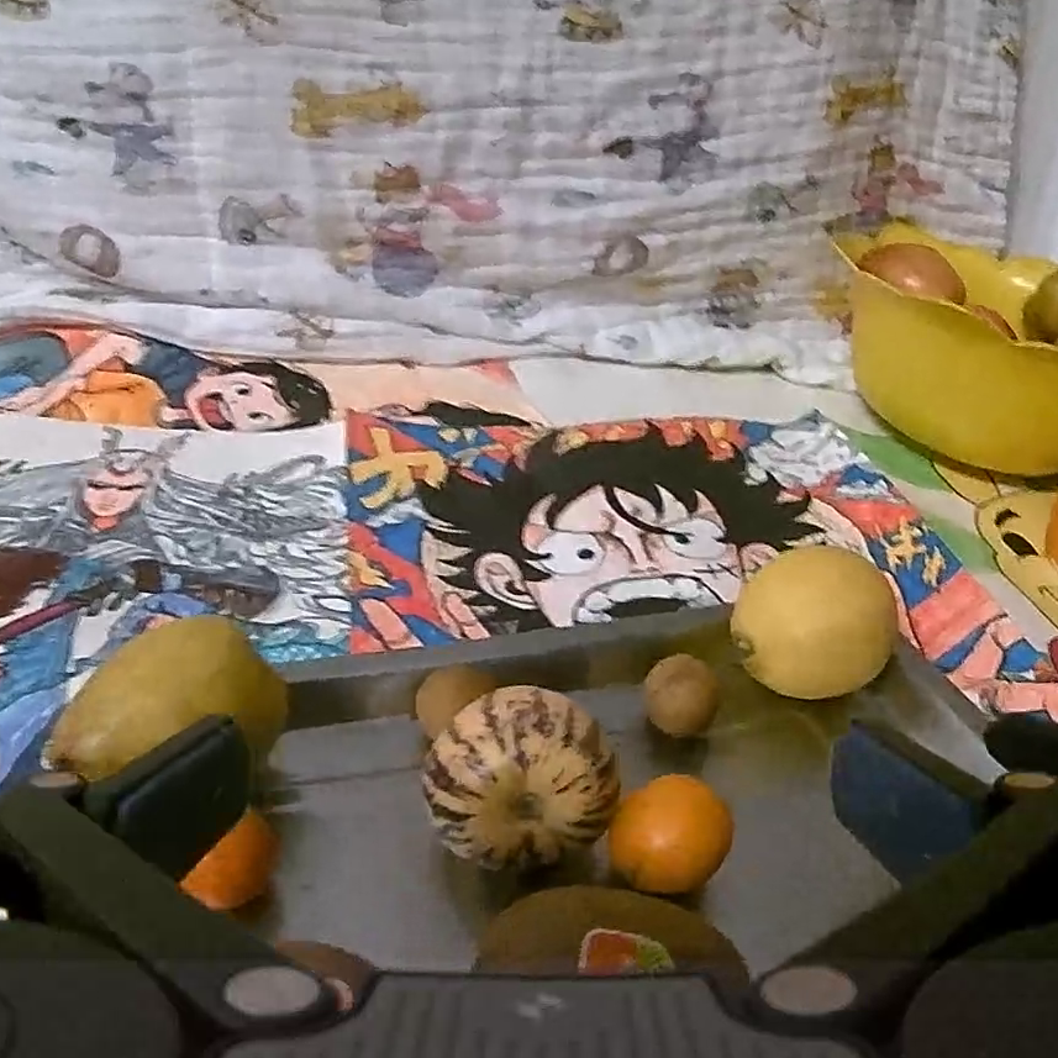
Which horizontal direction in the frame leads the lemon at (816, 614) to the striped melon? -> Left.
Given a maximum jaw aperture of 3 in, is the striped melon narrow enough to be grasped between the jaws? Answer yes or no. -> Yes.
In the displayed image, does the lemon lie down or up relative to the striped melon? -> Up.
